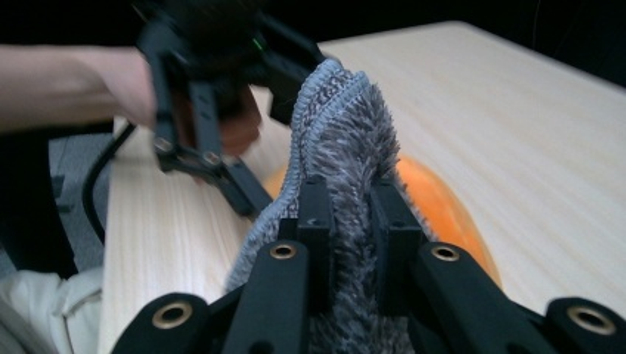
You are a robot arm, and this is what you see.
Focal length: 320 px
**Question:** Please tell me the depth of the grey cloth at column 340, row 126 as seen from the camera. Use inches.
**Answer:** About 3.6 in.

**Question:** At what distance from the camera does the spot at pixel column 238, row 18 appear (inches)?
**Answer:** About 6.9 in.

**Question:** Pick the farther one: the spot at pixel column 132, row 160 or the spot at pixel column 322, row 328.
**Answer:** The spot at pixel column 132, row 160.

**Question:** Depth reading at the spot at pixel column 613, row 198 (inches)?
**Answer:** About 10.6 in.

